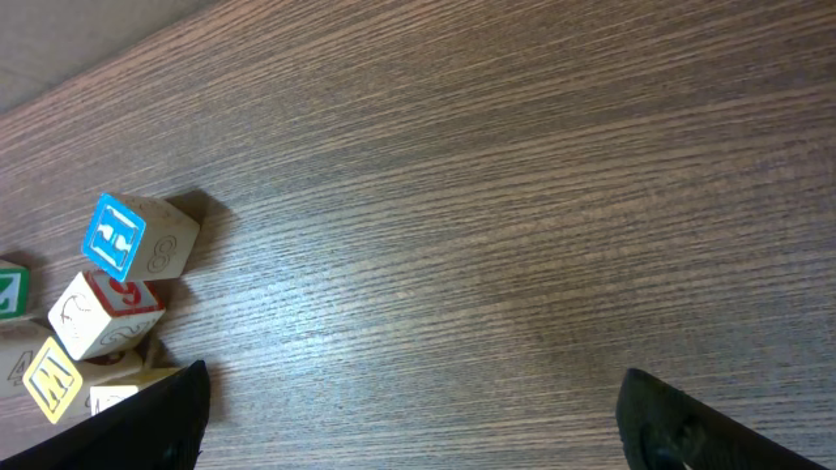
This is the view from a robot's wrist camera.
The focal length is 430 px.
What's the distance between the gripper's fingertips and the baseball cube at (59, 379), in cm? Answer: Around 19 cm to the baseball cube at (59, 379).
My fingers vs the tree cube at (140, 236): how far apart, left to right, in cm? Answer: From here, 12 cm to the left.
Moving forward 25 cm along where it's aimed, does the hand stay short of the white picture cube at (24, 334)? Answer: no
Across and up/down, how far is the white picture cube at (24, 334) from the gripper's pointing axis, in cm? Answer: You'd move 21 cm to the left and 7 cm down.
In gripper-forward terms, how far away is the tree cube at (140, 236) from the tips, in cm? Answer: About 9 cm, forward only.
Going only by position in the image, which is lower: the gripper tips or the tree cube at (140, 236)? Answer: In the image, the gripper tips appear lower than the tree cube at (140, 236).
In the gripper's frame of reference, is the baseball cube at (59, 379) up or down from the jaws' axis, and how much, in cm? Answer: The up/down offset of the baseball cube at (59, 379) from the tool axis, in the tool frame, is 7 cm down.
